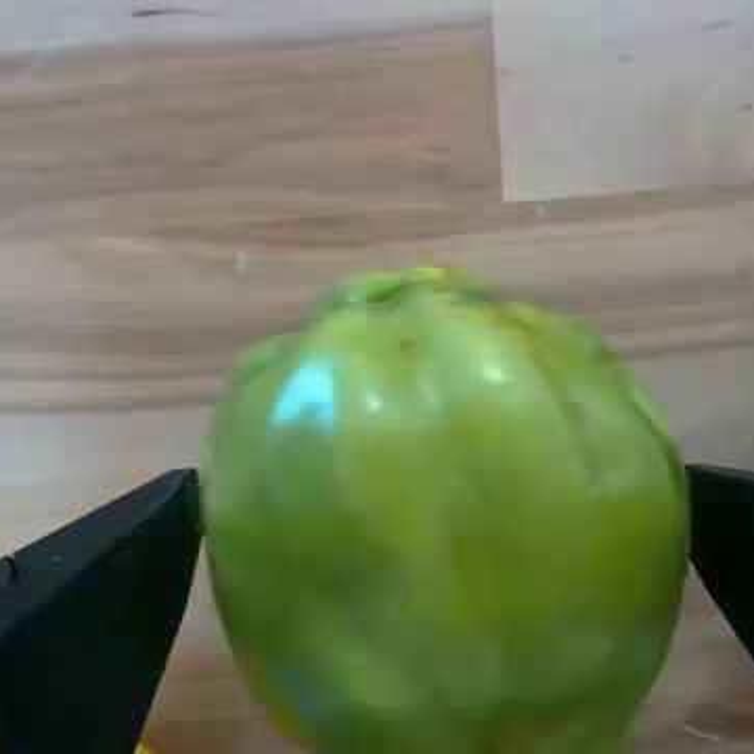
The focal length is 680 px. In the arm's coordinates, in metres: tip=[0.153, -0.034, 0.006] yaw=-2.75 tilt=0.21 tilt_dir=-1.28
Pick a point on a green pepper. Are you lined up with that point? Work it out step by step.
Green pepper: pixel (445, 533)
Where the gripper would land: (446, 494)
Gap right in the image ≈ -0.004 m
Gap up in the image ≈ 0.004 m
Image right, in the arm's axes = (cos(yaw), sin(yaw)) = (cos(-2.75), sin(-2.75)) = (-0.924, -0.382)
Image up, in the arm's axes = (-sin(yaw), cos(yaw)) = (0.382, -0.924)
Move = gap right × image right + gap up × image up = -0.004 × (-0.924, -0.382) + 0.004 × (0.382, -0.924) = (0.005, -0.002) m
New position = tip + move = (0.153, -0.034) + (0.005, -0.002) = (0.158, -0.036) m
Distance to move = √(0.005² + (-0.002)²) = 0.005 m
Lined up (within 0.02 m)? 0.005 < 0.02, so yes
